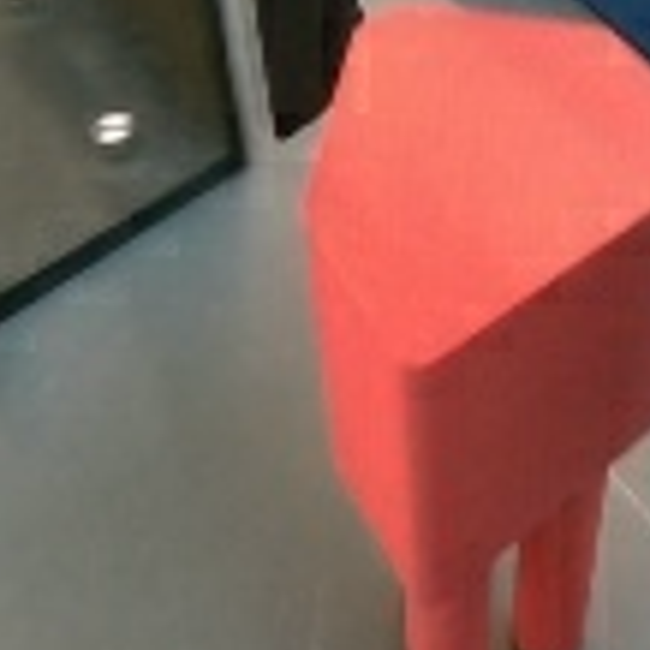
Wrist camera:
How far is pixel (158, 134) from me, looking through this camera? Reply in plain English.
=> The camera is separated from pixel (158, 134) by 0.294 m.
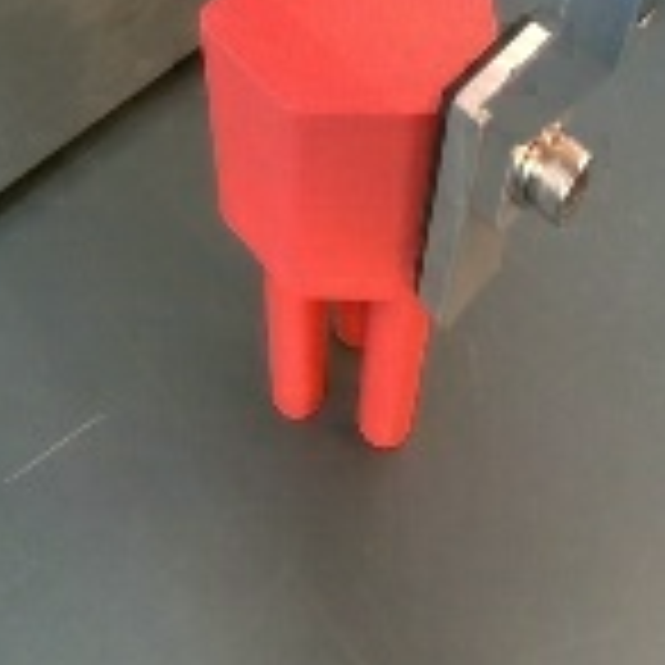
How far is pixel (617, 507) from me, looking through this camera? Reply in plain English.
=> The camera is separated from pixel (617, 507) by 0.203 m.
